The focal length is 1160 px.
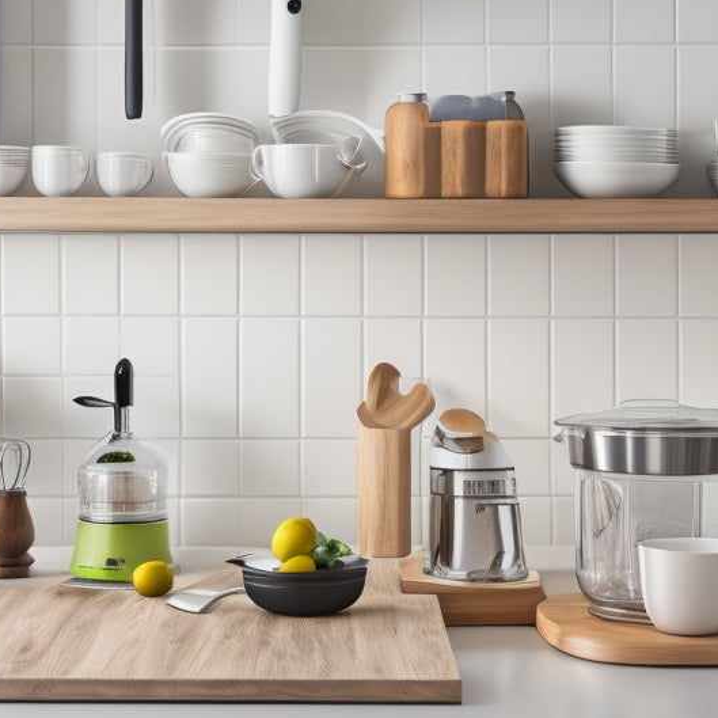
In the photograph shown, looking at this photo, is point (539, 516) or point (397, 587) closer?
point (397, 587)

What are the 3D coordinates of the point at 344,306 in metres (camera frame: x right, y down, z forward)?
(-0.02, -0.08, 1.85)

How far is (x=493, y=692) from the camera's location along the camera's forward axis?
123 cm

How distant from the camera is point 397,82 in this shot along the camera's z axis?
184 centimetres

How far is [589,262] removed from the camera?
6.09 feet

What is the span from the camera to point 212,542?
185cm

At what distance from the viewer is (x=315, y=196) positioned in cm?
166

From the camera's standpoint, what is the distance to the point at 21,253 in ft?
6.02

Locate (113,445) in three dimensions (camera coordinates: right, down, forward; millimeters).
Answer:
(-358, 126, 1677)

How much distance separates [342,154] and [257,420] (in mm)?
462

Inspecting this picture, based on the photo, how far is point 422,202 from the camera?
5.33ft

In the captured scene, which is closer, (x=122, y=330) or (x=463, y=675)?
(x=463, y=675)

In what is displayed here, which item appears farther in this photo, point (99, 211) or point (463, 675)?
point (99, 211)

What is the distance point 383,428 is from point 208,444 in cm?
30

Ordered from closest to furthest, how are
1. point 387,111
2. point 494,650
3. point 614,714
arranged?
point 614,714 → point 494,650 → point 387,111

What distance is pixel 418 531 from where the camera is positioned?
1.86 m

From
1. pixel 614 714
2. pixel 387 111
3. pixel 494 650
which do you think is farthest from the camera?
pixel 387 111

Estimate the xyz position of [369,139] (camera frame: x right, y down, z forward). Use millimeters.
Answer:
(17, -347, 1831)

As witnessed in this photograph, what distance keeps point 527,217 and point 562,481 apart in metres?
0.46

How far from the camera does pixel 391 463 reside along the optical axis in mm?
1744

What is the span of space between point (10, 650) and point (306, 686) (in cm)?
35

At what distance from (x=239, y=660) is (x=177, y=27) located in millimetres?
1042

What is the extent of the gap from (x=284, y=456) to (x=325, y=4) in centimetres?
72
